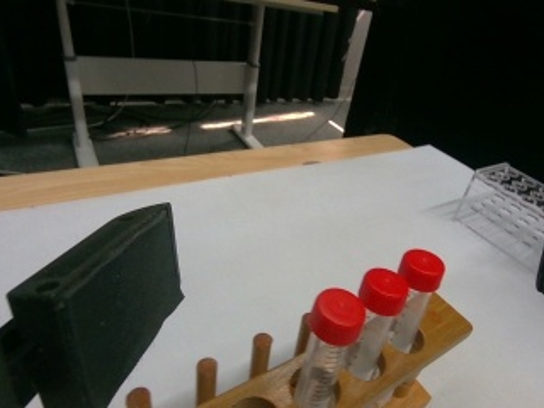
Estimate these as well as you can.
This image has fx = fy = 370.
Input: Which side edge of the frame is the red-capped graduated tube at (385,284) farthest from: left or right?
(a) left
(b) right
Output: (a)
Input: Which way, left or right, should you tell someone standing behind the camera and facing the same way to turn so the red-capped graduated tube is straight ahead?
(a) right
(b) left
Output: (a)
